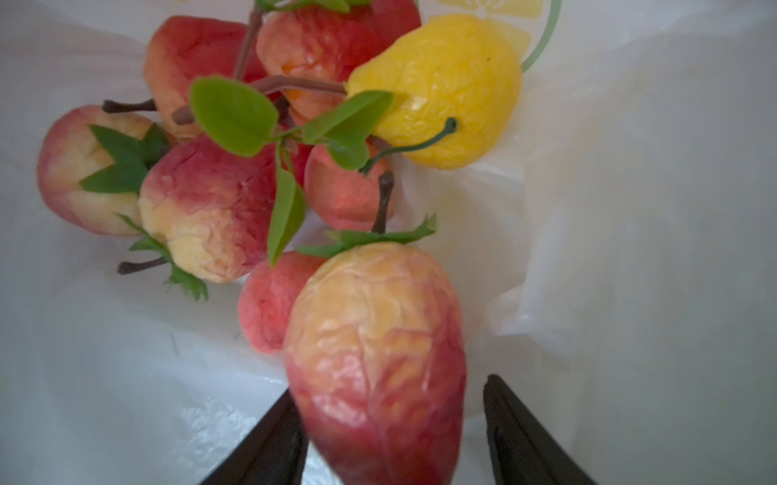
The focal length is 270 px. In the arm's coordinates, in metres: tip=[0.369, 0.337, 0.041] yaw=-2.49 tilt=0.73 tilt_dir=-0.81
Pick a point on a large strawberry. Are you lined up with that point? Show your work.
Large strawberry: pixel (374, 336)
Spot straight below the gripper: (393, 391)
Error right in the picture ≈ -0.001 m
Error up in the picture ≈ 0.020 m
Picture right, in the arm's axes = (cos(yaw), sin(yaw)) = (cos(-2.49), sin(-2.49)) = (-0.795, -0.606)
Picture up, in the arm's axes = (-sin(yaw), cos(yaw)) = (0.606, -0.795)
Move = error right × picture right + error up × picture up = -0.001 × (-0.795, -0.606) + 0.020 × (0.606, -0.795) = (0.013, -0.015) m
Target = tip + move = (0.369, 0.337) + (0.013, -0.015) = (0.382, 0.322) m
Length of the move = √(0.013² + (-0.015)²) = 0.01985 m
Lined up (within 0.02 m)? 0.01985 < 0.02, so yes
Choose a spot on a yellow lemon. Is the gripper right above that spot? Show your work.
Yellow lemon: pixel (441, 84)
Spot straight below the gripper: (393, 391)
Error right in the picture ≈ 0.020 m
Error up in the picture ≈ 0.098 m
Picture right, in the arm's axes = (cos(yaw), sin(yaw)) = (cos(-2.49), sin(-2.49)) = (-0.795, -0.606)
Picture up, in the arm's axes = (-sin(yaw), cos(yaw)) = (0.606, -0.795)
Move = error right × picture right + error up × picture up = 0.020 × (-0.795, -0.606) + 0.098 × (0.606, -0.795) = (0.043, -0.090) m
Target = tip + move = (0.369, 0.337) + (0.043, -0.090) = (0.412, 0.247) m
Length of the move = √(0.043² + (-0.090)²) = 0.100 m
Lined up (within 0.02 m)? 0.100 ≥ 0.02, so no
